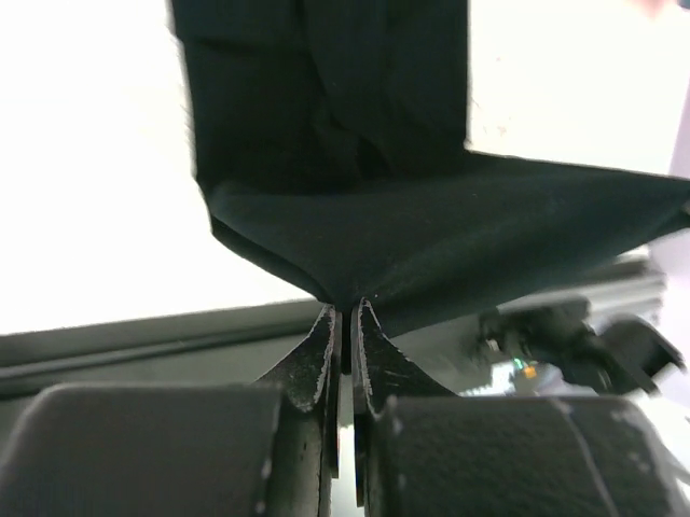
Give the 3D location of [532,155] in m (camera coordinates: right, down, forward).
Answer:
(0.208, -0.121, 0.482)

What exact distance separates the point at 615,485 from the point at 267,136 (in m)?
0.332

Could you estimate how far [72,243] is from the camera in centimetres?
29.2

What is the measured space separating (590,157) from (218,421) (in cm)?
61.1

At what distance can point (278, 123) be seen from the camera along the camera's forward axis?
0.332 meters

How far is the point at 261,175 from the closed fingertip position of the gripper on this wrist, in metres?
0.211

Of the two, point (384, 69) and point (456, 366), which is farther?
point (456, 366)

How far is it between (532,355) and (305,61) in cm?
42.9

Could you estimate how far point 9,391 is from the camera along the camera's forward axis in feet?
0.968

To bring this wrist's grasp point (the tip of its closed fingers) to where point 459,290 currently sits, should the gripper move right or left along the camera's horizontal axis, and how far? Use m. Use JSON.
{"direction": "right", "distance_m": 0.054}

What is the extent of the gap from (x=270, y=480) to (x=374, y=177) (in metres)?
0.355

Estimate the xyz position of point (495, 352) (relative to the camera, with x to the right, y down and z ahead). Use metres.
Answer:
(0.182, 0.117, 0.531)

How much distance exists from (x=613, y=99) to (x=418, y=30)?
317mm

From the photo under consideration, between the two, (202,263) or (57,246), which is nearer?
(57,246)

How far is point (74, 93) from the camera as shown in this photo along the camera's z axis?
0.272 m

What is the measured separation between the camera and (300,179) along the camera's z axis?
13.52 inches

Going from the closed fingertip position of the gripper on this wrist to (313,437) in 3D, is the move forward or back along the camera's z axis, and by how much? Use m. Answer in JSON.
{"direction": "back", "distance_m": 0.104}

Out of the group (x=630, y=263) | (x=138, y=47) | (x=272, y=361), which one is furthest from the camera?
(x=630, y=263)

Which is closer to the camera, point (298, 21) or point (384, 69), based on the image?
point (298, 21)

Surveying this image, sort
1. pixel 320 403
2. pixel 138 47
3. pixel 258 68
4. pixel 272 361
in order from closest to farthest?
pixel 320 403
pixel 138 47
pixel 258 68
pixel 272 361

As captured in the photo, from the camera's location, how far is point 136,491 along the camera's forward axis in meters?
0.029

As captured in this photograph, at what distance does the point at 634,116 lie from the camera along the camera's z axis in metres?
0.557

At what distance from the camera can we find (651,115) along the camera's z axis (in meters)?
0.574

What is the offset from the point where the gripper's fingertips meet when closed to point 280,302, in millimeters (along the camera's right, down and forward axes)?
(-61, 19, 230)

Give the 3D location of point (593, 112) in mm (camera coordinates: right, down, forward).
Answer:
(299, -183, 515)

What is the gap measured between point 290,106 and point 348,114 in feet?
0.166

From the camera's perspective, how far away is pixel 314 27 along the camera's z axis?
1.062ft
